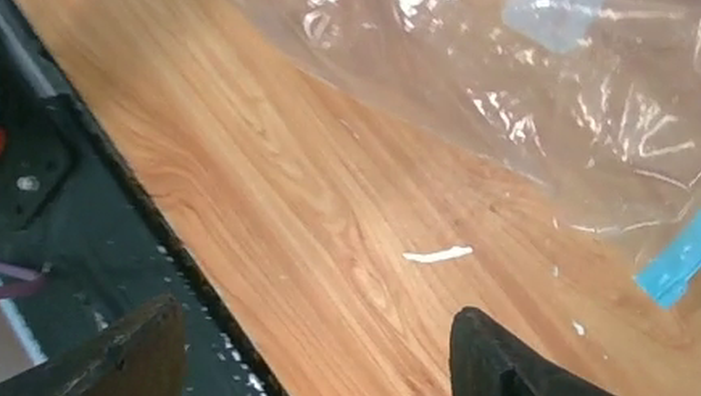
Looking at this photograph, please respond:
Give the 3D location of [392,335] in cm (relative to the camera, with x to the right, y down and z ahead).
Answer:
(2.0, 6.7, 33.5)

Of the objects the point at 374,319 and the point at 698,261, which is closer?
the point at 698,261

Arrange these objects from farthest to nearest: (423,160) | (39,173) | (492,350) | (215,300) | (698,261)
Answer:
(39,173)
(215,300)
(423,160)
(698,261)
(492,350)

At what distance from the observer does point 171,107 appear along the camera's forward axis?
1.328ft

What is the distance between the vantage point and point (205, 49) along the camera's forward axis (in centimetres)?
39.7

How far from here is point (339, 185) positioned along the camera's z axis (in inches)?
13.90

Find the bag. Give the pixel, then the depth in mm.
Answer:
(505, 10), 320 mm

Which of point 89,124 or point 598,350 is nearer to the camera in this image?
point 598,350

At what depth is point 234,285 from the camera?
1.239 feet

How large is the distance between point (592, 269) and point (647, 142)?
0.058 m

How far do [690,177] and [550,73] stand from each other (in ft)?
0.242

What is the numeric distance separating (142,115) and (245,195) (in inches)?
3.57

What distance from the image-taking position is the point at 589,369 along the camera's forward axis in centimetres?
29.4

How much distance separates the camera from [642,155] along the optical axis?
0.291 metres

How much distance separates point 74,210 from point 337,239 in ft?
0.608

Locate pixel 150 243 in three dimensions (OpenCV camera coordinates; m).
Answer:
(-0.118, 0.027, 0.405)

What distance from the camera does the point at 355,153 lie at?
0.350 metres

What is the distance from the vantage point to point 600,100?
0.299 m
